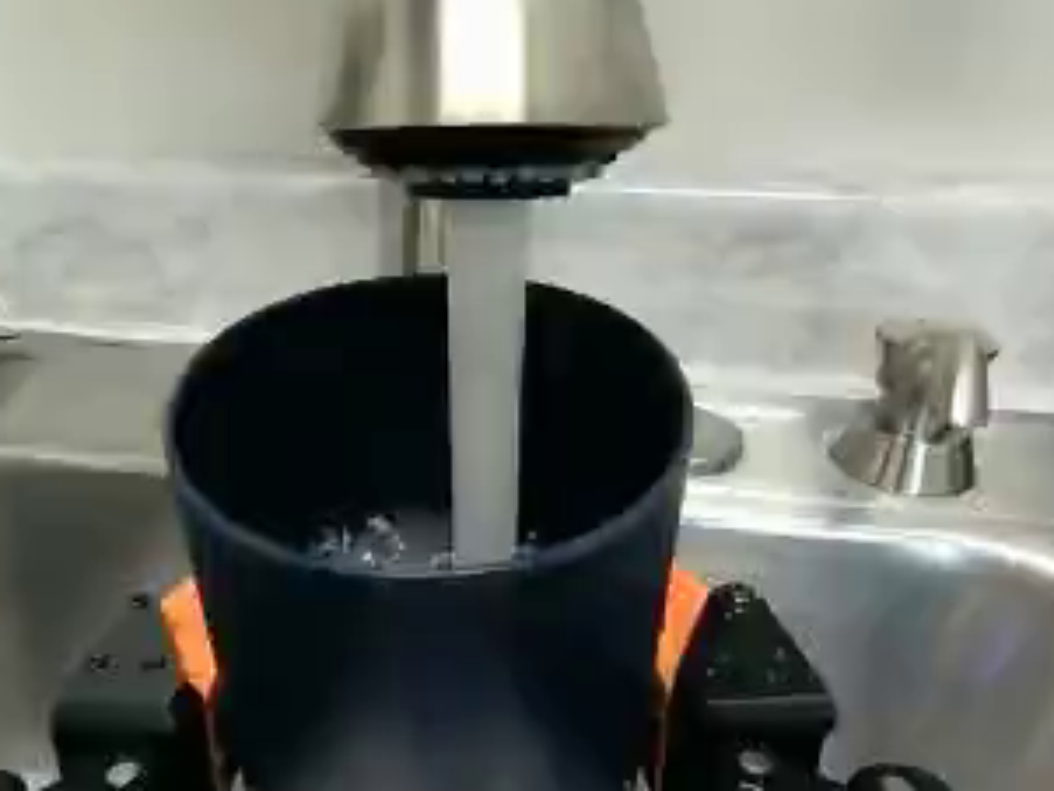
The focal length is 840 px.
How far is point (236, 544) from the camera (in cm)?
9.2
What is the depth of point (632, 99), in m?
0.113
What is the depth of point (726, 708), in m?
0.121
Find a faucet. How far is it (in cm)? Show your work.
Location: (908, 446)
Opposite edges: (897, 490), (934, 323)
Size in the image = √((934 - 897)² + (490 - 323)²) = 171 px
Real size ≈ 6.6 cm
Depth = focal length × real size / size in the image = 840 × 6.6 / 171 = 32.4 cm
